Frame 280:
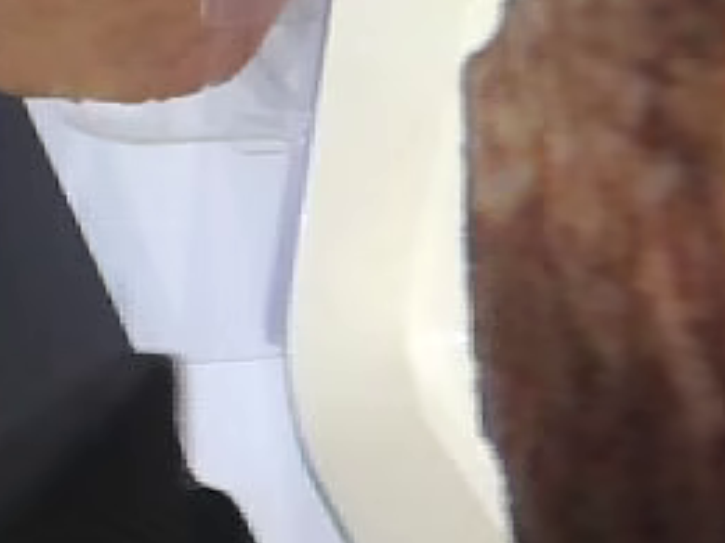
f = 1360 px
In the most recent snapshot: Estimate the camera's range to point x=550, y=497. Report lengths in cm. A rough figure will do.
13 centimeters
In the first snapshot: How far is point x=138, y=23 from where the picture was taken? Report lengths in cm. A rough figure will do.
32 centimeters
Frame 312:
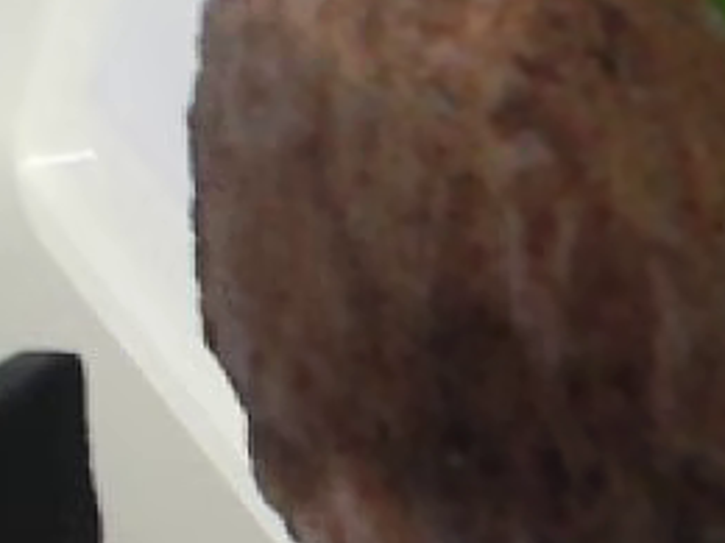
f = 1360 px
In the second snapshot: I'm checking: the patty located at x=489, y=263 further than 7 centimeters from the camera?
yes
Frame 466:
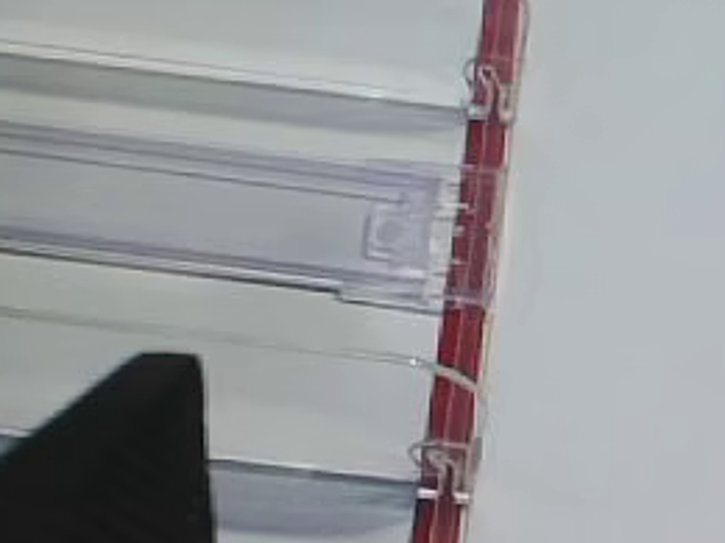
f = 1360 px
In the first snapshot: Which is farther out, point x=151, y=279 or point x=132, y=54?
point x=151, y=279
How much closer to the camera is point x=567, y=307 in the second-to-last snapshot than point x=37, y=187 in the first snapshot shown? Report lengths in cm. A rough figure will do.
59 centimeters
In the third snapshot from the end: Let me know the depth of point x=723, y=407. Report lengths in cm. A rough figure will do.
11 centimeters
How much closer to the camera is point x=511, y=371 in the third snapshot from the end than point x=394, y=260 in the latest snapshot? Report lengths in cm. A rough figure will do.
20 centimeters
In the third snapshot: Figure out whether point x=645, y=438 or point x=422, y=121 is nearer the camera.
point x=645, y=438
